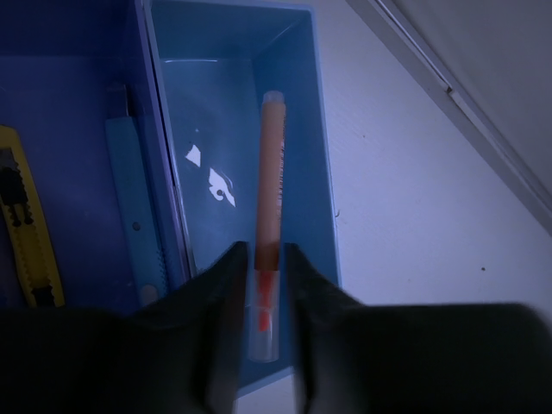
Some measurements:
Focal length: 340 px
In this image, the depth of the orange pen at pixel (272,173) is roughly 150 mm.
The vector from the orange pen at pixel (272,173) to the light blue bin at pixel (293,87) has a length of 54 mm.
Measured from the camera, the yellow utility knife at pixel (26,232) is 158 mm away.
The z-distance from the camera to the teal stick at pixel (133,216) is 180 mm.
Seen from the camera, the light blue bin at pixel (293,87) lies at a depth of 174 mm.
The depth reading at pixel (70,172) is 170 mm.
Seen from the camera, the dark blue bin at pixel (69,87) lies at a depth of 166 mm.
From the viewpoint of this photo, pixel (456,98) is 318 mm away.
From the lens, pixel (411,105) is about 284 mm away.
